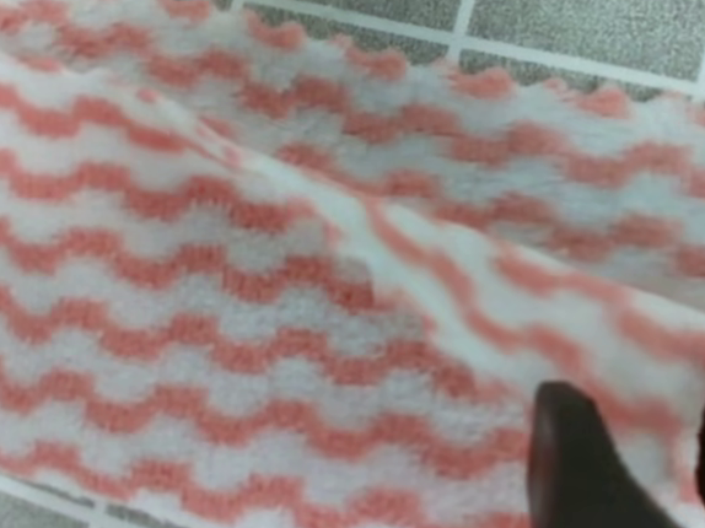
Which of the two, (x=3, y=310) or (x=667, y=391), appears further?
(x=3, y=310)

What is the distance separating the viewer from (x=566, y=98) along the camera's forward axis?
147 millimetres

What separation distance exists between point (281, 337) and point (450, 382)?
0.114ft

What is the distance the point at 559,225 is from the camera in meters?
0.145

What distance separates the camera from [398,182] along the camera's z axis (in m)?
0.151

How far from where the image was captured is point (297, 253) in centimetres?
15.1

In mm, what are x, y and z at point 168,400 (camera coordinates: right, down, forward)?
(-38, 28, 154)

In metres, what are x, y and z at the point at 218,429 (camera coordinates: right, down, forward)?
(-0.027, 0.034, 0.152)

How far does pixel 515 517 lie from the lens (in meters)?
0.138

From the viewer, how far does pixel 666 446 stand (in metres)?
0.134

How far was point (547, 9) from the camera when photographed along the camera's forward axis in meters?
0.149

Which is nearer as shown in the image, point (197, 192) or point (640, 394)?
point (640, 394)

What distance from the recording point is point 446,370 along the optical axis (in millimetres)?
143

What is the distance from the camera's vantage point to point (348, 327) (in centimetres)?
14.8

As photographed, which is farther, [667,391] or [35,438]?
[35,438]

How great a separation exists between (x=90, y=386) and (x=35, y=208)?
0.133 ft

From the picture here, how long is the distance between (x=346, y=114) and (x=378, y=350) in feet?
0.160

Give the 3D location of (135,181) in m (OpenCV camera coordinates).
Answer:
(-0.046, -0.018, 0.159)

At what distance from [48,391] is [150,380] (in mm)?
23

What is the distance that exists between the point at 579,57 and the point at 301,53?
56 millimetres

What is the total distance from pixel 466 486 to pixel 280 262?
2.24 inches
